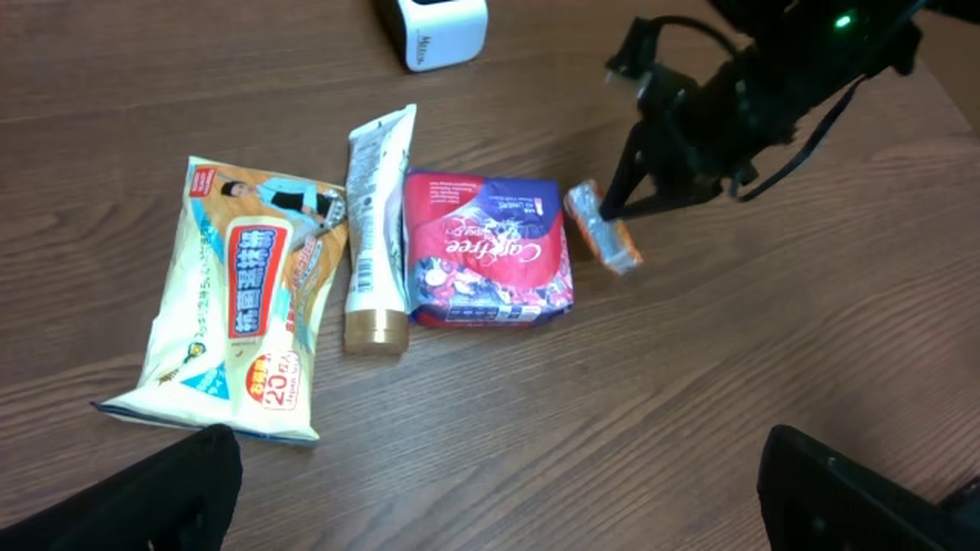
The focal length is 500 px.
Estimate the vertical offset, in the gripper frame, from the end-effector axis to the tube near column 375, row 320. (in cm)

Shift 11.3 centimeters down.

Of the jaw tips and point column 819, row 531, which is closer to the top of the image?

The jaw tips are nearer the top of the image than point column 819, row 531.

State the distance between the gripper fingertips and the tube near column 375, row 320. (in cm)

About 27.5 centimeters straight-line.

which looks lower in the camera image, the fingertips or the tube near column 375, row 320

In the camera image, the fingertips appear lower than the tube near column 375, row 320.

